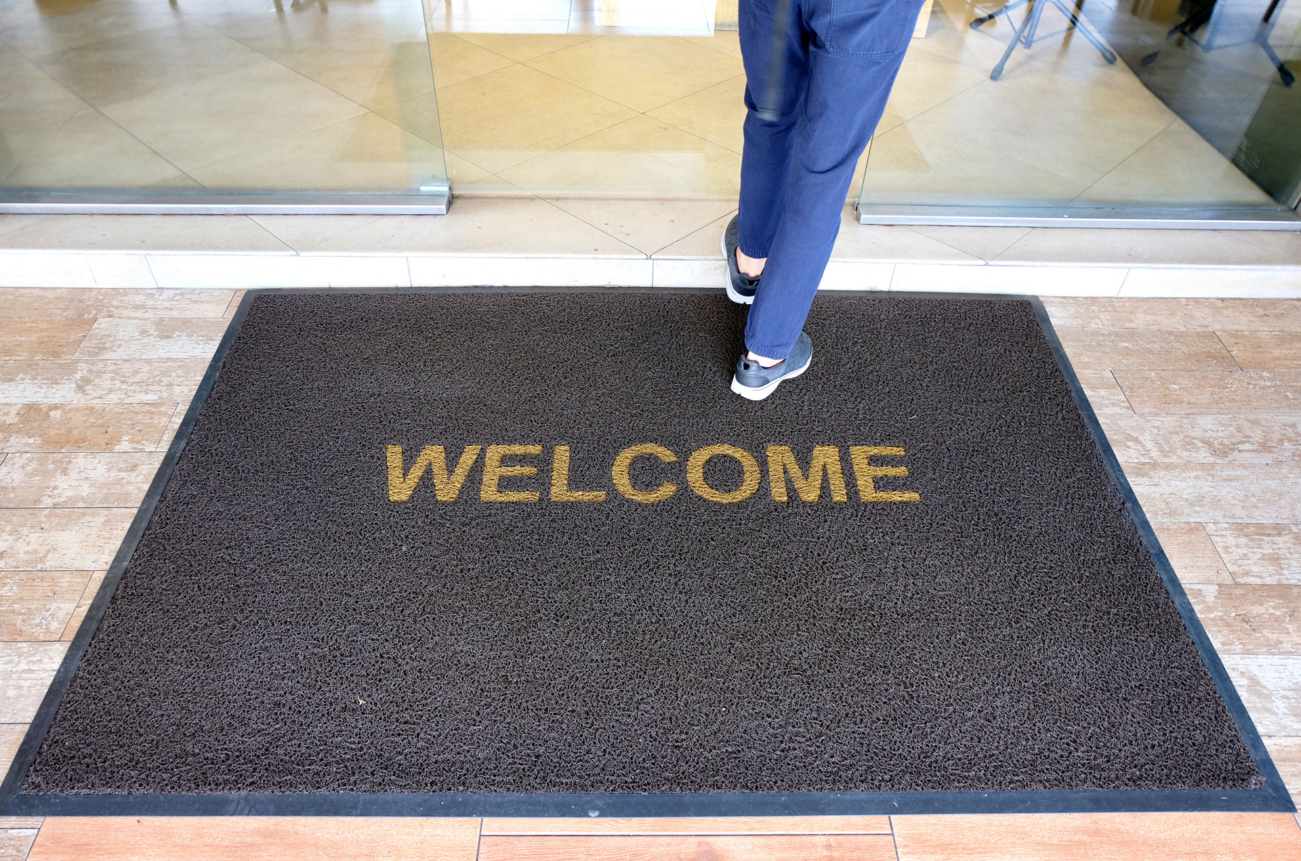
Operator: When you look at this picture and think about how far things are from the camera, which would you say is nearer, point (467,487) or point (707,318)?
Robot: Point (467,487)
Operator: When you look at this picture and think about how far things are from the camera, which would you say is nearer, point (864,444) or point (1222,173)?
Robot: Point (864,444)
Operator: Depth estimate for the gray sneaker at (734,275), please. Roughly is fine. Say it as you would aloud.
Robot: Two hundred forty-three centimetres
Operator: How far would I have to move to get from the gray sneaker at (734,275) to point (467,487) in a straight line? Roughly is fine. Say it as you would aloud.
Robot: Eighty centimetres
